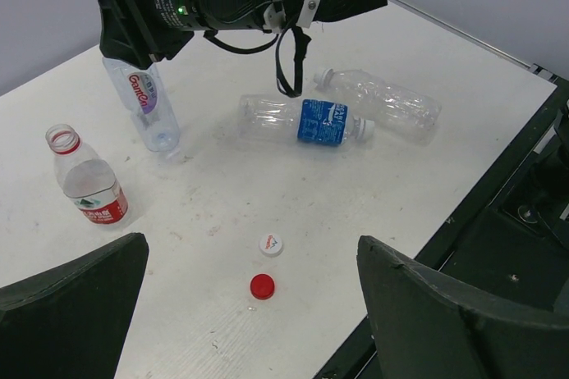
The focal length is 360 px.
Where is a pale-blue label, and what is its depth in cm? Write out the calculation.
Position in the image: (324, 114)
Edge pixels: (301, 119), (344, 126)
Size in pixels = √((344 - 301)² + (126 - 119)²) = 44 px
Real size ≈ 6.7 cm
Distance from the camera = focal length · real size / size in pixels = 360 · 6.7 / 44 = 54.8 cm
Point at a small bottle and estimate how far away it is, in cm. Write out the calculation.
Position in the image: (281, 119)
Edge pixels: (240, 116), (374, 126)
Size in pixels = √((374 - 240)² + (126 - 116)²) = 134 px
Real size ≈ 22.2 cm
Distance from the camera = focal length · real size / size in pixels = 360 · 22.2 / 134 = 59.6 cm
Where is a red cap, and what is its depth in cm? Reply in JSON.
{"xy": [261, 282], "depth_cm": 46.2}
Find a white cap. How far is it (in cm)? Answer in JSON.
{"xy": [271, 245], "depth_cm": 48.5}
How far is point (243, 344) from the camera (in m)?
0.434
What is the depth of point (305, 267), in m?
0.480
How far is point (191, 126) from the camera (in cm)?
60.1
